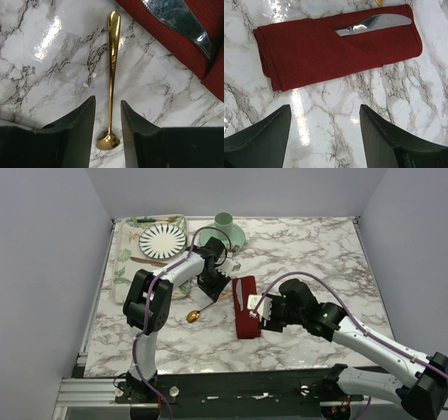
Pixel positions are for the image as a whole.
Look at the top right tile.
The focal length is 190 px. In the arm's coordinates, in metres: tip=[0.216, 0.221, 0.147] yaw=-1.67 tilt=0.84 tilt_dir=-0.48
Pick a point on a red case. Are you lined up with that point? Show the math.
Red case: at (307, 54)
Where the gripper would land if lowered vertically: (294, 90)
Error right in the image ≈ 0.016 m
Error up in the image ≈ 0.049 m
Image right, in the arm's axes = (cos(yaw), sin(yaw)) = (cos(-1.67), sin(-1.67)) = (-0.099, -0.995)
Image up, in the arm's axes = (-sin(yaw), cos(yaw)) = (0.995, -0.099)
Move = error right × image right + error up × image up = 0.016 × (-0.099, -0.995) + 0.049 × (0.995, -0.099) = (0.047, -0.021) m
Target = tip + move = (0.216, 0.221) + (0.047, -0.021) = (0.263, 0.200) m
Length of the move = √(0.047² + (-0.021)²) = 0.051 m
Lined up (within 0.02 m)? 0.051 ≥ 0.02, so no
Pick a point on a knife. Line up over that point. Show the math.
Knife: at (374, 22)
Where the gripper would land if lowered vertically: (294, 90)
Error right in the image ≈ 0.125 m
Error up in the image ≈ 0.098 m
Image right, in the arm's axes = (cos(yaw), sin(yaw)) = (cos(-1.67), sin(-1.67)) = (-0.099, -0.995)
Image up, in the arm's axes = (-sin(yaw), cos(yaw)) = (0.995, -0.099)
Move = error right × image right + error up × image up = 0.125 × (-0.099, -0.995) + 0.098 × (0.995, -0.099) = (0.085, -0.134) m
Target = tip + move = (0.216, 0.221) + (0.085, -0.134) = (0.301, 0.087) m
Length of the move = √(0.085² + (-0.134)²) = 0.159 m
Lined up to begin with (within 0.02 m)? 0.159 ≥ 0.02, so no
